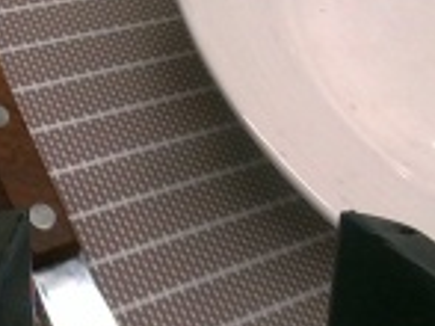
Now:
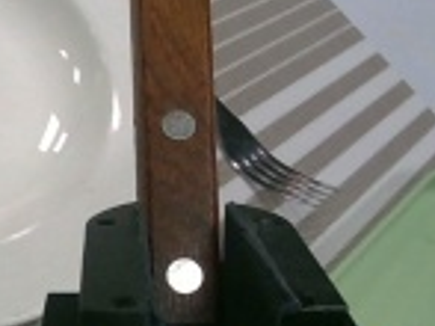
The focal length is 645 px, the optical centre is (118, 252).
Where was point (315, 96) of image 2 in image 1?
out of view
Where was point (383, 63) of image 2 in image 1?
out of view
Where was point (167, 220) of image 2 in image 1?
moved
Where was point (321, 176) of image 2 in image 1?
out of view
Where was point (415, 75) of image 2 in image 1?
out of view
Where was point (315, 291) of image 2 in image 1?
on the gripper
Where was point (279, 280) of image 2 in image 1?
on the gripper
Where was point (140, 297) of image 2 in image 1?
on the gripper
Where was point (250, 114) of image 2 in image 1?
out of view
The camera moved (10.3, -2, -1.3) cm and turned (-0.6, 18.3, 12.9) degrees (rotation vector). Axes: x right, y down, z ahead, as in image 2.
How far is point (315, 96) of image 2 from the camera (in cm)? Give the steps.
In image 1: out of view, so can't triangulate
Depth by eye ≈ 34.8 cm
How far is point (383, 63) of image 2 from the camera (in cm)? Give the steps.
In image 1: out of view, so can't triangulate
Depth by eye ≈ 39.0 cm
